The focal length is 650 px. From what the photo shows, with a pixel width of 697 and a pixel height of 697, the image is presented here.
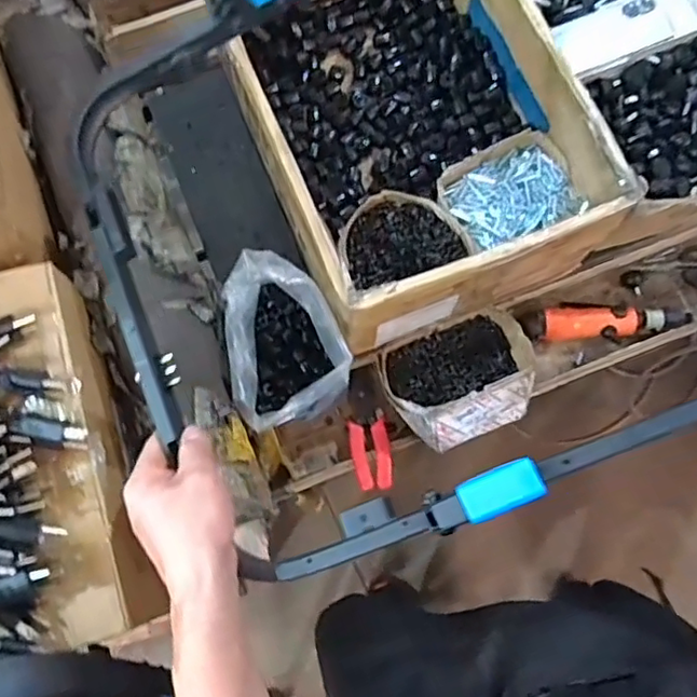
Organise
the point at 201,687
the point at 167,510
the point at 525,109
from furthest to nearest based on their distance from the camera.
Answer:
1. the point at 525,109
2. the point at 167,510
3. the point at 201,687

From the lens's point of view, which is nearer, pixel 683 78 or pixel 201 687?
pixel 201 687

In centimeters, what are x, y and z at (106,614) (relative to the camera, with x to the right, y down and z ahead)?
(-20.2, 22.1, 52.0)

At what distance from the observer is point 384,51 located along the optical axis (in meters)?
0.976

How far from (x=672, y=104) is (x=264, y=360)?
0.659 meters

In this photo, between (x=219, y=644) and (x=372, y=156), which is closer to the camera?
(x=219, y=644)

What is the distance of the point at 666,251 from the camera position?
0.950m

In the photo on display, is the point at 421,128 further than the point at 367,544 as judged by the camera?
Yes

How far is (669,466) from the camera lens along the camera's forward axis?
1.574m

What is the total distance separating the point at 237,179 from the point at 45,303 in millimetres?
427

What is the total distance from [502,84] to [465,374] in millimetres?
402

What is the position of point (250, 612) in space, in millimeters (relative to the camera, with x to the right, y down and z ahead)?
(-209, 556, 1337)

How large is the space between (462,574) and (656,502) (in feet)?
1.767

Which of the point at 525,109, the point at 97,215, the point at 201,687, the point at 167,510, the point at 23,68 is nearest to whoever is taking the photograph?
the point at 201,687

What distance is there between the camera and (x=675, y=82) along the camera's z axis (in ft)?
3.051

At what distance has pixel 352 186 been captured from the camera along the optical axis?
89.1 cm

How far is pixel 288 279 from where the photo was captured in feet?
2.344

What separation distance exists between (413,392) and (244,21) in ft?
1.447

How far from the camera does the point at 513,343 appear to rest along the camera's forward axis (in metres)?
0.834

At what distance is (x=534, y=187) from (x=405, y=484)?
28.48 inches

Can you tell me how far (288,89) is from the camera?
925 millimetres

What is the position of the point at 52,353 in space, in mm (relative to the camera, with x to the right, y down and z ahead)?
(-268, 6, 573)

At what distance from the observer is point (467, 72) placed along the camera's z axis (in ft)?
3.016
